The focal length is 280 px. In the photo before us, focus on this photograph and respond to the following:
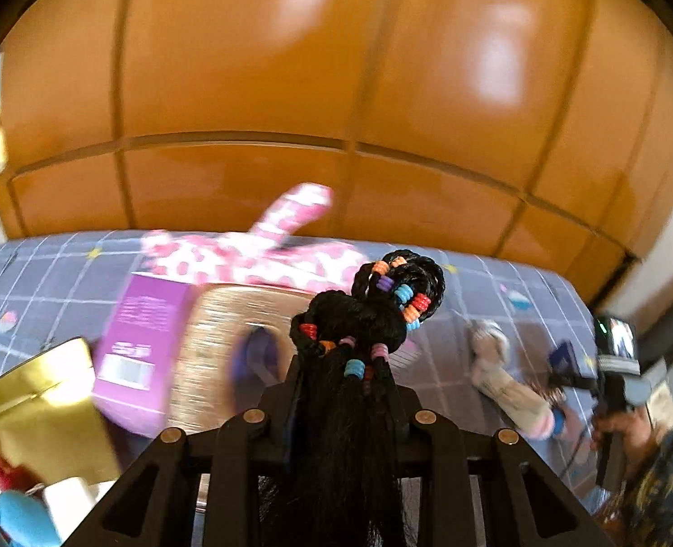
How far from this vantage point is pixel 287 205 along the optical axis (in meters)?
0.27

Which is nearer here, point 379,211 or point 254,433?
point 254,433

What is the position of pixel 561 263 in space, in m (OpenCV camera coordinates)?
(0.656, -0.041, 0.612)

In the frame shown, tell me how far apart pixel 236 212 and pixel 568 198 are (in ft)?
2.36

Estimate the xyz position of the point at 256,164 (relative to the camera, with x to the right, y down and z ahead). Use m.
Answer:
(-0.121, -0.167, 0.388)

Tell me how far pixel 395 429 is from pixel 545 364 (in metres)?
0.45

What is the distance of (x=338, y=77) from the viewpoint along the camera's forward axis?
313mm

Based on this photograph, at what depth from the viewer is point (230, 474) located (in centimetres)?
4.8

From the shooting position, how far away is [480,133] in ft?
1.24

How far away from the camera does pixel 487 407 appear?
0.916 ft

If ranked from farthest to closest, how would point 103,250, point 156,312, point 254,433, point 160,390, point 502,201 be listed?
point 502,201 > point 103,250 > point 156,312 > point 160,390 > point 254,433

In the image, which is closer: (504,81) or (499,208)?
(504,81)

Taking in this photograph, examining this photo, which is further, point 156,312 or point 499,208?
point 499,208

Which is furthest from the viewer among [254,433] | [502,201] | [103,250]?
[502,201]

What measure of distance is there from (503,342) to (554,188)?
0.41m

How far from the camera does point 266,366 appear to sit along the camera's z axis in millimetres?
169

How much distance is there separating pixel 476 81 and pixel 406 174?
0.678ft

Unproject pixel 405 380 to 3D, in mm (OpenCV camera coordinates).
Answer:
(79, 121, 293)

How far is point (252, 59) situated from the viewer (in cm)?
27.7

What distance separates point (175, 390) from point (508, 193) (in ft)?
1.95

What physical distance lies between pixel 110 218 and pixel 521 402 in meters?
0.71

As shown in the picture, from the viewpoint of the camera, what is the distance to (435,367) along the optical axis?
31.4 cm

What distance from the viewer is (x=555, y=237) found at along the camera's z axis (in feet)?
1.78
